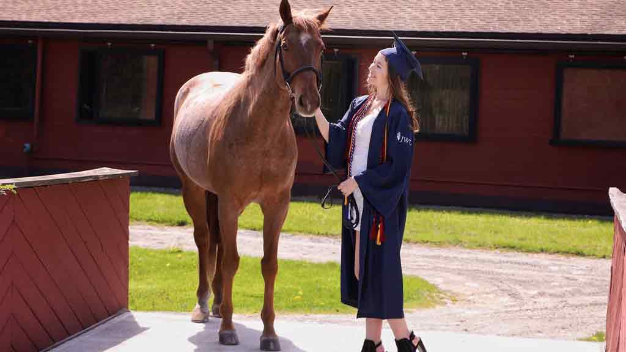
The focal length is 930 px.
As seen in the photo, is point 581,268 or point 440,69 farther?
point 440,69

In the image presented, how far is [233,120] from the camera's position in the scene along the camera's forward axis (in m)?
6.90

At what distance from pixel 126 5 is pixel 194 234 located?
46.6 ft

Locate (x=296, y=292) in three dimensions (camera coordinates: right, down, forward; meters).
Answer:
(-0.18, 1.27, 10.09)

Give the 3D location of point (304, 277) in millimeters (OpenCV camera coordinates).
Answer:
(-106, 1209, 11062)

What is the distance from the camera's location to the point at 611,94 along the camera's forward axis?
18.3 m

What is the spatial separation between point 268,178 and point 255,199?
25 cm

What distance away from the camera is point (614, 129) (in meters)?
18.3

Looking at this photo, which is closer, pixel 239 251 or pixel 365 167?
pixel 365 167

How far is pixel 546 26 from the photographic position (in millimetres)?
18578

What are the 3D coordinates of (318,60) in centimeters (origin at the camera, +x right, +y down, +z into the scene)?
(4, -76, 614)

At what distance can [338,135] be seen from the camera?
6.08 m

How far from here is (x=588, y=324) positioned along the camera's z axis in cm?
892

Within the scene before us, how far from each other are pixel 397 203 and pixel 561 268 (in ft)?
23.1

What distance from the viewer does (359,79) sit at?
63.5ft

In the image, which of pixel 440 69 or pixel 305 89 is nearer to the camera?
pixel 305 89

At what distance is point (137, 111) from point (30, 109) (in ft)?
8.35

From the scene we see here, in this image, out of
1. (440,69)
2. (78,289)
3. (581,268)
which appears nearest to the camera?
(78,289)

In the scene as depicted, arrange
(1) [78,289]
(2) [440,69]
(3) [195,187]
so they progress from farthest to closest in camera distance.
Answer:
1. (2) [440,69]
2. (3) [195,187]
3. (1) [78,289]

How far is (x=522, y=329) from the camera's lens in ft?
28.3

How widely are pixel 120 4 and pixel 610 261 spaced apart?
13.4 metres

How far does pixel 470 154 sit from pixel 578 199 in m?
2.31

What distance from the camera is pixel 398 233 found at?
19.4 feet
